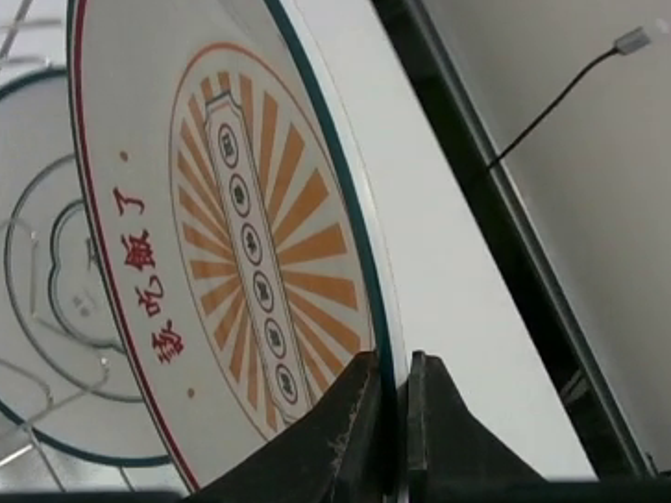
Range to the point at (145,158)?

8.7 inches.

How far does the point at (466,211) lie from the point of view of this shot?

27.8 inches.

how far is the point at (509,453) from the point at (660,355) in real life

33.6 inches.

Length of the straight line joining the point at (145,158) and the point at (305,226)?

3.1 inches.

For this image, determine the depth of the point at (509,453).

3.5 inches.

